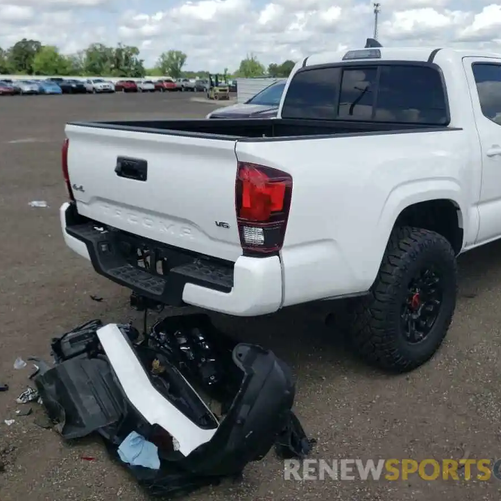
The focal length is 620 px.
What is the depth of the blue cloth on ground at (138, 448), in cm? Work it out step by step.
Endpoints: (121, 442), (160, 466)
Real size ≈ 21.4 cm
Size in the image = sqrt((160 - 121)^2 + (466 - 442)^2) = 46 px
Depth = focal length * real size / size in the image = 620 * 21.4 / 46 = 288.4 cm
